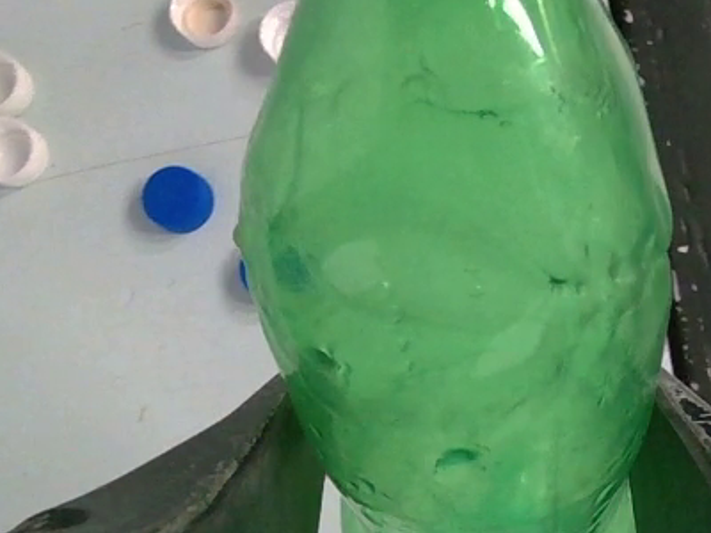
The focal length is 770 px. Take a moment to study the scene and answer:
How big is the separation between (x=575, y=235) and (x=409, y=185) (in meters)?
0.02

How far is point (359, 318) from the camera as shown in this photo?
0.291 ft

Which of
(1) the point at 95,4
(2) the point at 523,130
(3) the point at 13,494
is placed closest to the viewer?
(2) the point at 523,130

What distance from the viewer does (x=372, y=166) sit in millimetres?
81

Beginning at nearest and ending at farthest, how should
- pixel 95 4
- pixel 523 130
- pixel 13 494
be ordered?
pixel 523 130, pixel 13 494, pixel 95 4

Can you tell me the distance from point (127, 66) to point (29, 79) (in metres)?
0.05

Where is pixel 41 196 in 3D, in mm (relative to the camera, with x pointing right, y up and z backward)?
(-145, 33, -394)

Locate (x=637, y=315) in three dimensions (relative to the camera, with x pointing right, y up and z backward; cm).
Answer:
(3.5, -0.6, -9.1)

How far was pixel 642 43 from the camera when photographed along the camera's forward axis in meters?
0.35

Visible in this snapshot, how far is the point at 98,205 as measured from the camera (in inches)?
15.31

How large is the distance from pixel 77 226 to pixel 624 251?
13.55 inches

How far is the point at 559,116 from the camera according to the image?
77mm

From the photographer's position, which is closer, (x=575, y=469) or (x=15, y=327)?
(x=575, y=469)

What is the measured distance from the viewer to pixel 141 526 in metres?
0.07

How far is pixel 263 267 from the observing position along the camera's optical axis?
9.6cm

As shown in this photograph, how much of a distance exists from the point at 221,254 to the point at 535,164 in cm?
30.7

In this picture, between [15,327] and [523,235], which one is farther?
[15,327]

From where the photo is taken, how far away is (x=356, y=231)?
84mm

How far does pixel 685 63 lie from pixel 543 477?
1.009 ft

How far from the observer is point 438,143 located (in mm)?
78

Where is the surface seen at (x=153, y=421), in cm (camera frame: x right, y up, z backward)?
(-8.9, -7.1, -36.8)

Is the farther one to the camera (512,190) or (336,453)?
(336,453)
